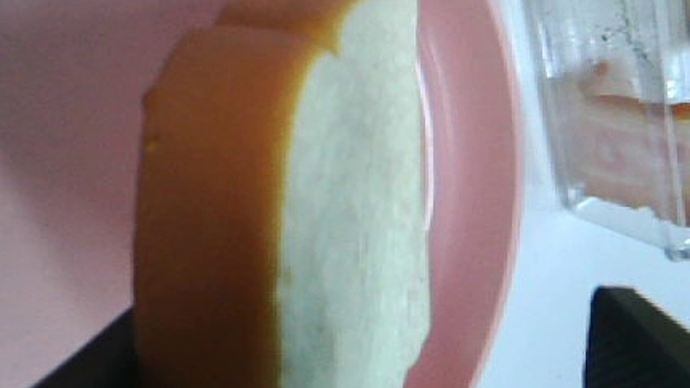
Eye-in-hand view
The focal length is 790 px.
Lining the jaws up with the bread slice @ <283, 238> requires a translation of 0.4 inches left and 1.3 inches up.
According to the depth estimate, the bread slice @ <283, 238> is 3.4 inches from the camera.
